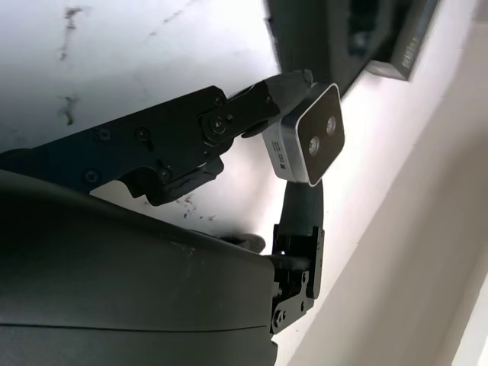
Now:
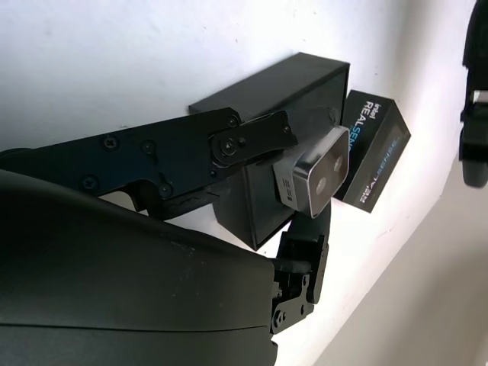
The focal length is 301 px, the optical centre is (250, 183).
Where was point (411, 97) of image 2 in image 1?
out of view
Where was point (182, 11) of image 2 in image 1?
out of view
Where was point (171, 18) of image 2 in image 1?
out of view
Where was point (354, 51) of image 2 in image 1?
out of view
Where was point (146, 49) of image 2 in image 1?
out of view
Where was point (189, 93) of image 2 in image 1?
out of view
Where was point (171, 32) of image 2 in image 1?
out of view
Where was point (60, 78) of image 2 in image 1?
out of view
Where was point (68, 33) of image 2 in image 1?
out of view
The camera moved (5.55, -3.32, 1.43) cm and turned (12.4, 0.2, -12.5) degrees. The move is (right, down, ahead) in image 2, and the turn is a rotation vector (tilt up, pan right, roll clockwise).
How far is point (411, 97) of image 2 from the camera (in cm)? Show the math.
In image 1: out of view, so can't triangulate
Estimated depth ≈ 36.9 cm
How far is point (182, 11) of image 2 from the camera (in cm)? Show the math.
In image 1: out of view, so can't triangulate
Estimated depth ≈ 13.0 cm
